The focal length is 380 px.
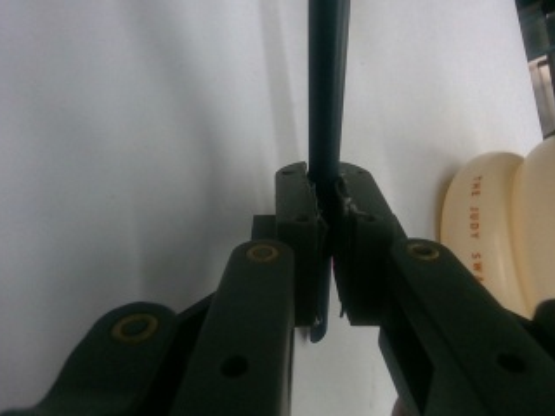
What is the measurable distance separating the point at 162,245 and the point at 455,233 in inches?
5.00

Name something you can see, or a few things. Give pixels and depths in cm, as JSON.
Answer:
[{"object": "cream ribbed cup", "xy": [535, 234], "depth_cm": 13.9}]

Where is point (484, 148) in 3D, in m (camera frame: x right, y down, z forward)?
(0.134, -0.039, 0.237)

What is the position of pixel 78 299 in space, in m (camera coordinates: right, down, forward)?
(-0.041, 0.019, 0.079)

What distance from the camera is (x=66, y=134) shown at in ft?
0.271

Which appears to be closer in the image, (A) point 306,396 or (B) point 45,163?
(B) point 45,163

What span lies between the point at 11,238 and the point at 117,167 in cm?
2.5

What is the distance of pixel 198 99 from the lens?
4.13 inches

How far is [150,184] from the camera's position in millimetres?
92

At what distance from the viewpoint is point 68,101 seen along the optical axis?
8.4 centimetres

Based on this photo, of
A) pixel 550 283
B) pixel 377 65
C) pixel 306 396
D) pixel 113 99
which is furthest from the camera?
pixel 377 65

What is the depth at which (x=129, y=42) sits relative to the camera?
0.095 metres

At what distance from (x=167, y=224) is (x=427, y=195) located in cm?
13.1

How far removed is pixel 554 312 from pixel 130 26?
10.7 cm

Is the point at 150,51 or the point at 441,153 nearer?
the point at 150,51

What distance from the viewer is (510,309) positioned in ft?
0.486

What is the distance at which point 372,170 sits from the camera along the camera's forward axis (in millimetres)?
152

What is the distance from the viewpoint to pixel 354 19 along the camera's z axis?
16.2 centimetres
